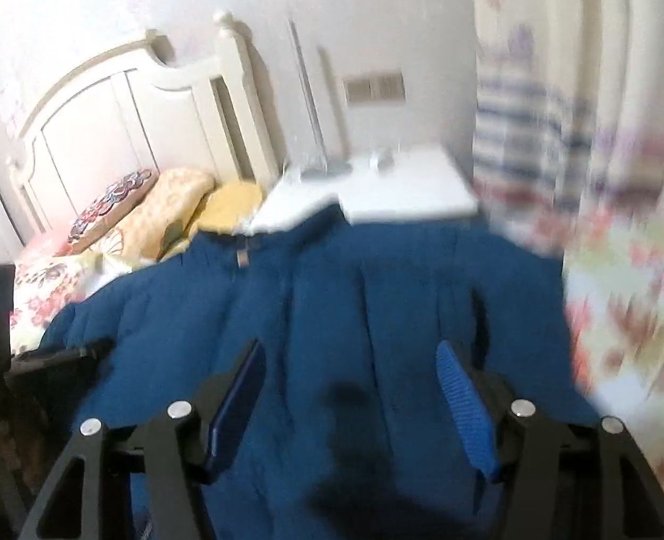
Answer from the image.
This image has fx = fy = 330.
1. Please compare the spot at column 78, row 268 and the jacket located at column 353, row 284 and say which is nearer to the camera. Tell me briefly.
I'd say the jacket located at column 353, row 284.
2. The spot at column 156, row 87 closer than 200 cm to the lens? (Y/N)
Y
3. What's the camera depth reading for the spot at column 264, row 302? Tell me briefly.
Roughly 25 cm.
